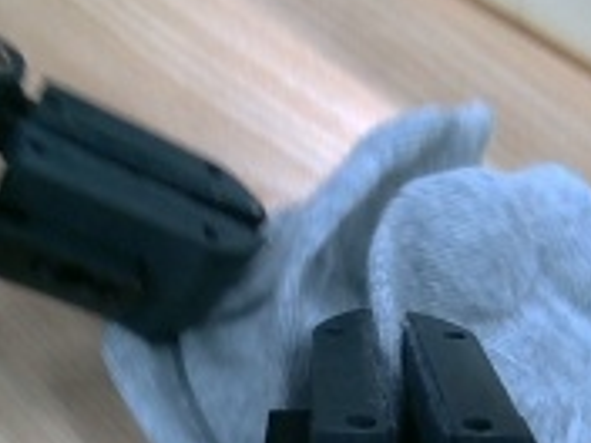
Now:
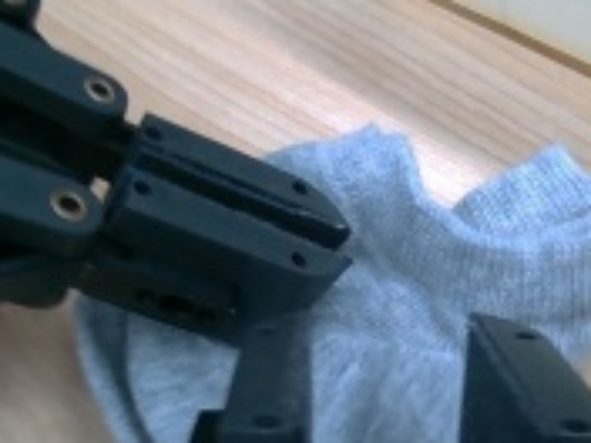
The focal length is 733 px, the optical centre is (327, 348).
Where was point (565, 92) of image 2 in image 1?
[578, 98]
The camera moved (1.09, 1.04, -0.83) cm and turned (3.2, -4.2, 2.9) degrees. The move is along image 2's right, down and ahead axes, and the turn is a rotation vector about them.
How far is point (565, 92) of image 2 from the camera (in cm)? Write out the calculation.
Match in image 1: (578, 98)
Lens distortion: small
With the camera's turn undone = (578, 98) rotated by (-3.2, 4.2, -2.9) degrees = (622, 123)
Parallax in x = 622 - 565 = 57 px
Pixels from centre = 622 - 327 = 295 px
Depth = (focal length × move right - pixels from centre × move ahead) / parallax = (733 × 1.09 - 295 × (-0.83)) / 57 = (798.97 - (-244.85)) / 57 = 1043.82 / 57 = 18.3 cm
